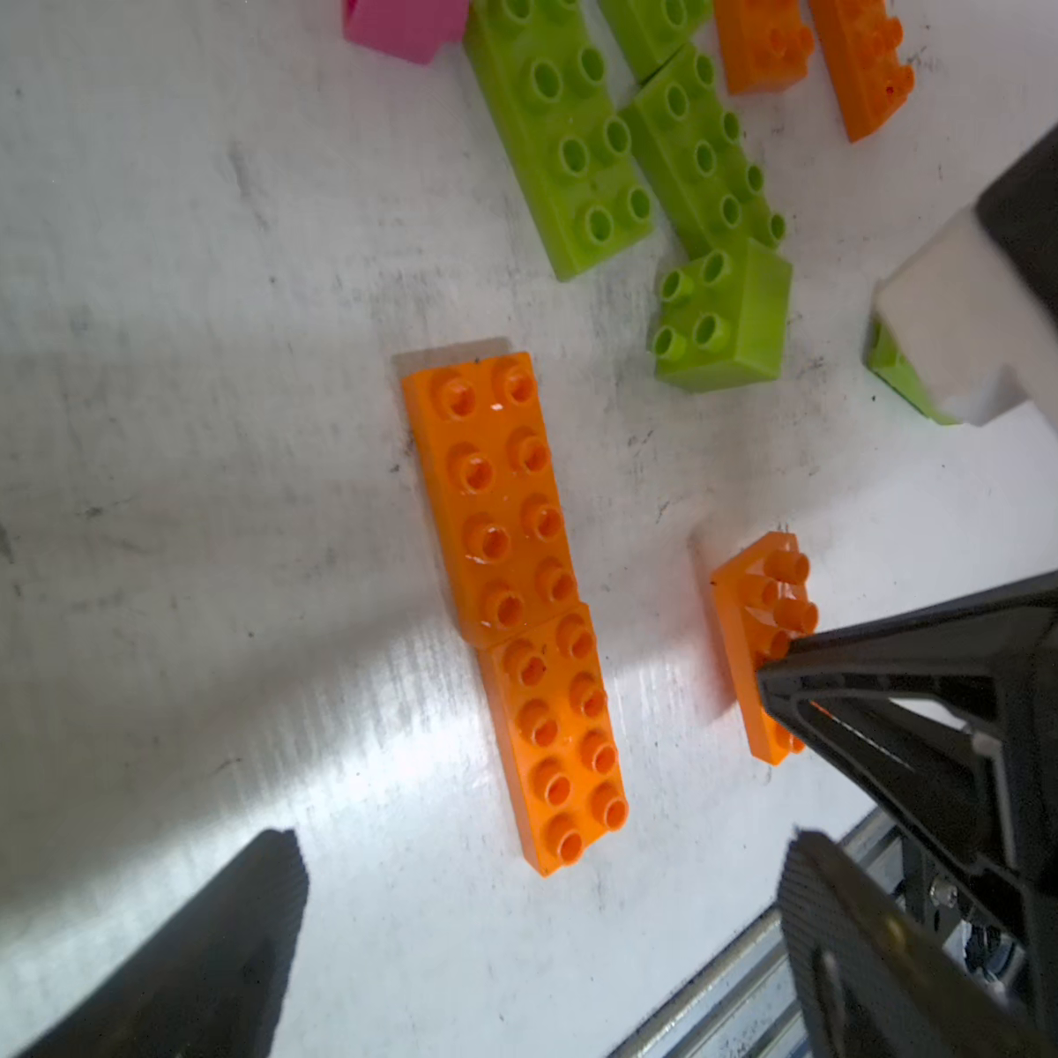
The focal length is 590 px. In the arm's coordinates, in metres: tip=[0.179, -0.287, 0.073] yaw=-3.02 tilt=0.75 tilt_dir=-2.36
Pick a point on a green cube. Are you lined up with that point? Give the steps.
Green cube: pixel (719, 339)
Going straight down, the gripper lands at: (401, 746)
Error right in the picture ≈ 0.076 m
Error up in the picture ≈ 0.094 m
Picture right, in the arm's axes = (cos(yaw), sin(yaw)) = (cos(-3.02), sin(-3.02)) = (-0.993, -0.121)
Picture up, in the arm's axes = (-sin(yaw), cos(yaw)) = (0.121, -0.993)
Move = error right · picture right + error up · picture up = 0.076 · (-0.993, -0.121) + 0.094 · (0.121, -0.993) = (-0.064, -0.103) m
New position = tip + move = (0.179, -0.287) + (-0.064, -0.103) = (0.115, -0.390) m
Distance to move = √((-0.064)² + (-0.103)²) = 0.121 m
Lined up (within 0.02 m)? 0.121 ≥ 0.02, so no
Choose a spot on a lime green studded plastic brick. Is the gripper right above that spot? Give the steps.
Lime green studded plastic brick: pixel (538, 60)
Going straight down, the gripper lands at: (401, 746)
Error right in the picture ≈ 0.027 m
Error up in the picture ≈ 0.150 m
Picture right, in the arm's axes = (cos(yaw), sin(yaw)) = (cos(-3.02), sin(-3.02)) = (-0.993, -0.121)
Picture up, in the arm's axes = (-sin(yaw), cos(yaw)) = (0.121, -0.993)
Move = error right · picture right + error up · picture up = 0.027 · (-0.993, -0.121) + 0.150 · (0.121, -0.993) = (-0.009, -0.152) m
New position = tip + move = (0.179, -0.287) + (-0.009, -0.152) = (0.170, -0.439) m
Distance to move = √((-0.009)² + (-0.152)²) = 0.152 m
Lined up (within 0.02 m)? 0.152 ≥ 0.02, so no
